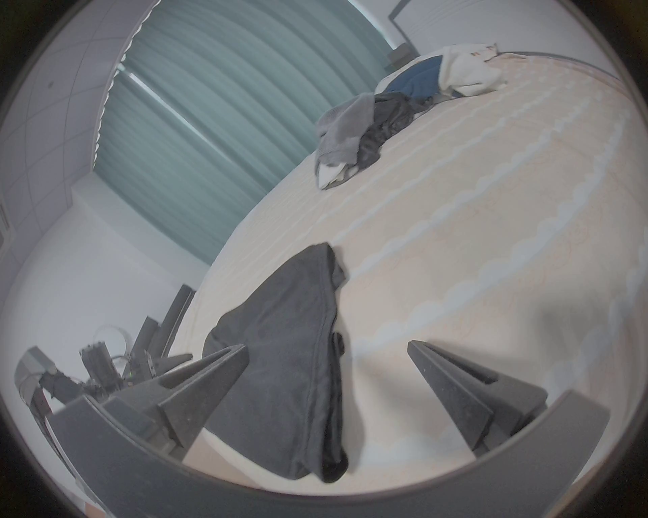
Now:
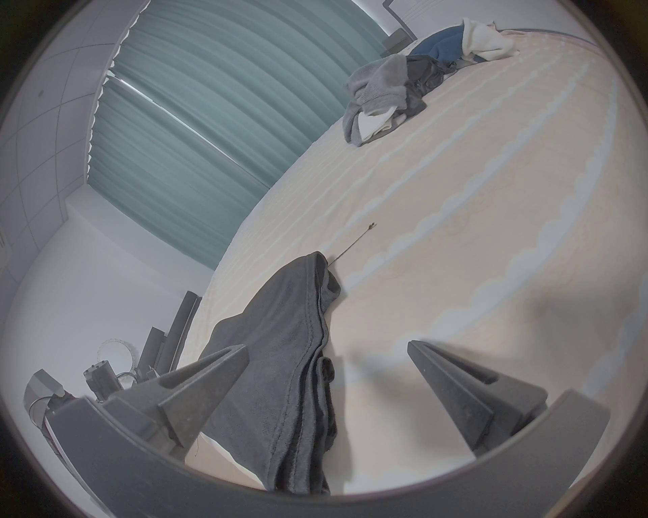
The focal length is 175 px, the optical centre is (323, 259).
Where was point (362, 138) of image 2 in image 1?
[320, 185]
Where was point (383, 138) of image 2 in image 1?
[339, 186]
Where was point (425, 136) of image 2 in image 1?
[354, 203]
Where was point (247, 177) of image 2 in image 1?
[245, 180]
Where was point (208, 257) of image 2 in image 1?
[204, 253]
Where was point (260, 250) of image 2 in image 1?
[238, 269]
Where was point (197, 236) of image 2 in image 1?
[195, 232]
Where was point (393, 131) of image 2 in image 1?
[347, 181]
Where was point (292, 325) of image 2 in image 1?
[233, 345]
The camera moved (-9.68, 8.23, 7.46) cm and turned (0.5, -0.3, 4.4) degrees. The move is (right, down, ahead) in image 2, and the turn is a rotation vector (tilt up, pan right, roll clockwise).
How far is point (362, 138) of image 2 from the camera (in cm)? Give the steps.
In image 1: (320, 185)
Lens distortion: too large to triangulate
Depth by eye ≈ 30.7 cm
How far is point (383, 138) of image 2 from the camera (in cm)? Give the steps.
In image 1: (339, 186)
Lens distortion: too large to triangulate
Depth by eye ≈ 28.1 cm
